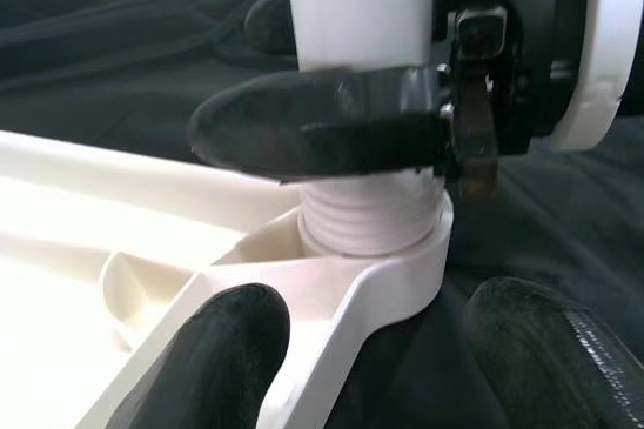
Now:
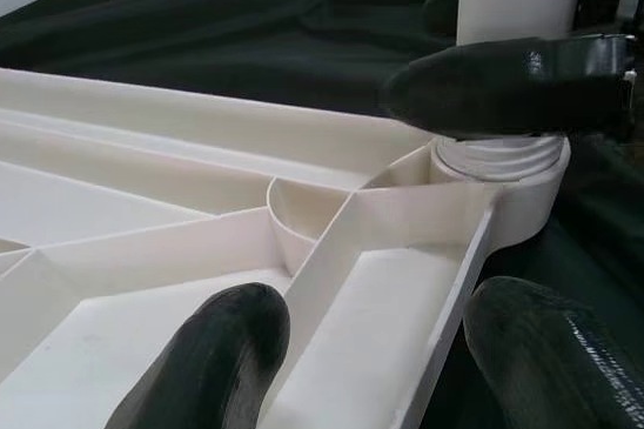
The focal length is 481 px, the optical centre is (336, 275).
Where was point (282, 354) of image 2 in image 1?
on the gripper
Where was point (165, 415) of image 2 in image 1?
on the gripper
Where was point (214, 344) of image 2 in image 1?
on the gripper
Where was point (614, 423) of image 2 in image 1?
on the gripper
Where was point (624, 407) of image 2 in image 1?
on the gripper
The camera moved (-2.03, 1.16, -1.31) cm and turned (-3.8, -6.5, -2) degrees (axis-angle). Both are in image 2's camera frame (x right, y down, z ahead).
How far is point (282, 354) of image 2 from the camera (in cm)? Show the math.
Same point in image 1: it moves with the camera, so can't triangulate
Estimated depth ~ 9.5 cm
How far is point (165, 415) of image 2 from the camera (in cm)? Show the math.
Same point in image 1: it moves with the camera, so can't triangulate
Estimated depth ~ 5.9 cm
